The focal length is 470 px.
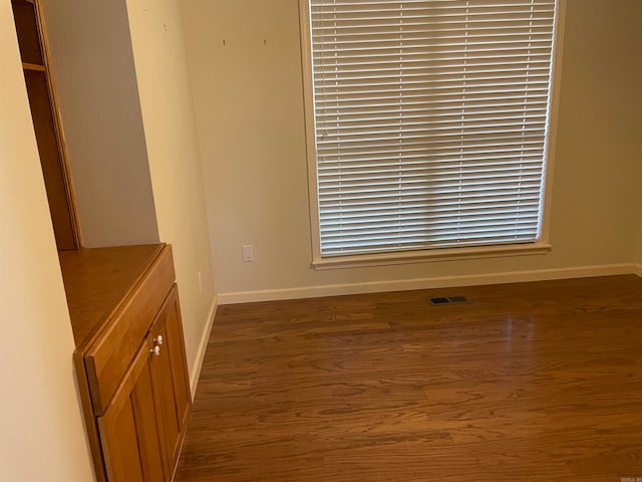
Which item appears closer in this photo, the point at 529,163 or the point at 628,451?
the point at 628,451

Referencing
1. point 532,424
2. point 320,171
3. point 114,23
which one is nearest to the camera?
point 114,23

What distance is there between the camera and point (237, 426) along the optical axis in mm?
2043

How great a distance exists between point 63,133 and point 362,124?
1.89 meters

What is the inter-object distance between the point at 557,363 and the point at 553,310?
0.68m

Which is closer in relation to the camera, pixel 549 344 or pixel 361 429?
pixel 361 429

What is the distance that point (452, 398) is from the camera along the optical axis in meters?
2.18

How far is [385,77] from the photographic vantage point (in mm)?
3039

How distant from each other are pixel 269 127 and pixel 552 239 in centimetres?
219

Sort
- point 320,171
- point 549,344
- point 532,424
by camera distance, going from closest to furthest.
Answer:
point 532,424 < point 549,344 < point 320,171

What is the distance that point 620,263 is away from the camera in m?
3.57

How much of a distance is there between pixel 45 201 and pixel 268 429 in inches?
55.8

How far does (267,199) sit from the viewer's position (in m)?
3.16

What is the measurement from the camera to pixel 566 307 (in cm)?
305

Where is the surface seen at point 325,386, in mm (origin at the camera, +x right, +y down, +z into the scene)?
(22, 710, 2307)

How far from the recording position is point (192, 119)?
2.80 m

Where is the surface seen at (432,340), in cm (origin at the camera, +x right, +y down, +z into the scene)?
(64, 57, 270)

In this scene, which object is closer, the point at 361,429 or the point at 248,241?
the point at 361,429

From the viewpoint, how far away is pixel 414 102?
3.11 metres

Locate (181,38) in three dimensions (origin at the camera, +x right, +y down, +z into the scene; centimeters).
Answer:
(-79, -114, 265)

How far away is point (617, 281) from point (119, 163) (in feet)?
11.2

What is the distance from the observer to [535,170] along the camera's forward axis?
331 centimetres

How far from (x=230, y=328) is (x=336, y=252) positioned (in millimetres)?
915
